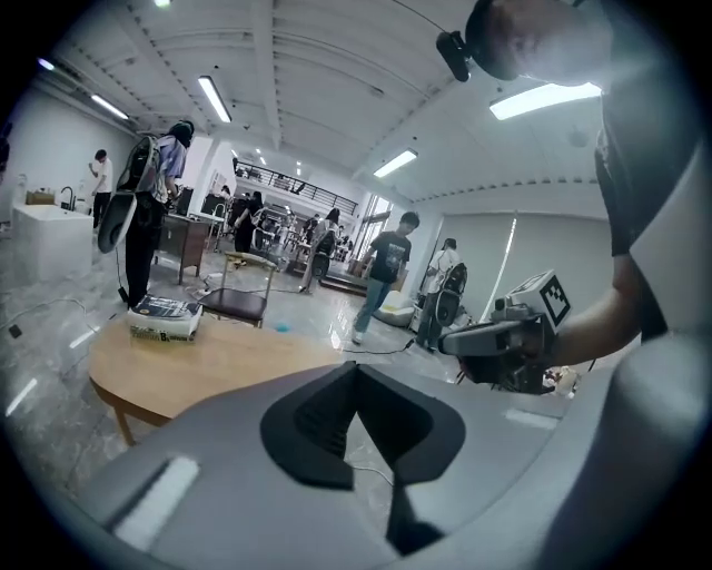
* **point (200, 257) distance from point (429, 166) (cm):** 398
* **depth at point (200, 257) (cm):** 179
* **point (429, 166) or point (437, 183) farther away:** point (437, 183)
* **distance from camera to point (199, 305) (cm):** 56
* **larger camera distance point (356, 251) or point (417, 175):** point (356, 251)
